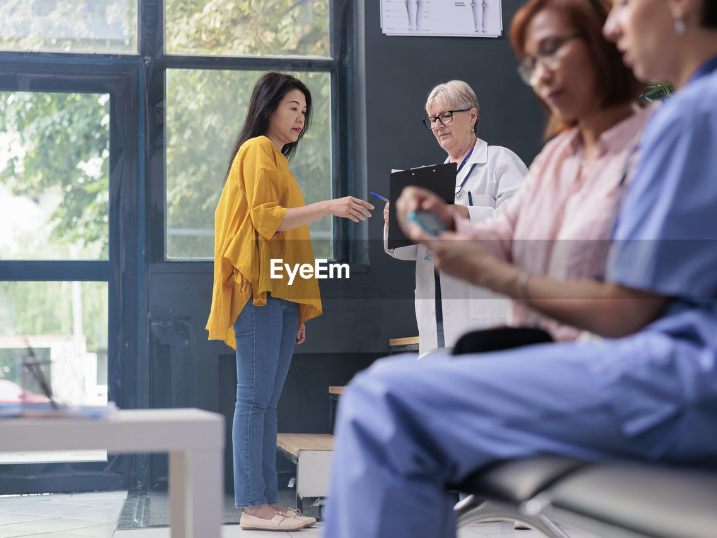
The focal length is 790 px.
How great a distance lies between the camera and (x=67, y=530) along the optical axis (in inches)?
100

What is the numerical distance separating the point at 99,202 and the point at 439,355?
2.78 metres

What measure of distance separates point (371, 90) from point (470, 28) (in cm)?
55

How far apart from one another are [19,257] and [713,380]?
323 centimetres

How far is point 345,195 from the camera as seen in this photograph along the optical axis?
3.57 meters

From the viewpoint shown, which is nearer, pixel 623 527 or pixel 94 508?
pixel 623 527

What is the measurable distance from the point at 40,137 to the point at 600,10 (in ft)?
9.75

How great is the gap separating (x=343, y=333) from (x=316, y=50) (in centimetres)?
132

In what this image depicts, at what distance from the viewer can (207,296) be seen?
10.9 feet

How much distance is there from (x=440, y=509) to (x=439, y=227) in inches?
15.9

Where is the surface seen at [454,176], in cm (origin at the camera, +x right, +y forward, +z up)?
(30, 240, 28)

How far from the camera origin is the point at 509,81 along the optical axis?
3580mm

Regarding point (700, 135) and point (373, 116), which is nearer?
point (700, 135)

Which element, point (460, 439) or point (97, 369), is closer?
point (460, 439)

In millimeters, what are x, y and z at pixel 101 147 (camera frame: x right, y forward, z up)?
(-1139, 3499, 536)

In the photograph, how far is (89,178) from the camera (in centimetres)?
350

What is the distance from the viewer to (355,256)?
139 inches

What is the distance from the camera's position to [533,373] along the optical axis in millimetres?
805

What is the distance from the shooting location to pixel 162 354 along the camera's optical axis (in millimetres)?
3286

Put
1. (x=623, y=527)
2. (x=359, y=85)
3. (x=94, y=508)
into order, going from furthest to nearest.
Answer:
(x=359, y=85), (x=94, y=508), (x=623, y=527)

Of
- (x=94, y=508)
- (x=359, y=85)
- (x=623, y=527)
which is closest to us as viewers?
(x=623, y=527)

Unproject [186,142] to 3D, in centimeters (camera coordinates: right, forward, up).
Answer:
(-77, 351, 56)

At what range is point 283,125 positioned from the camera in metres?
2.66
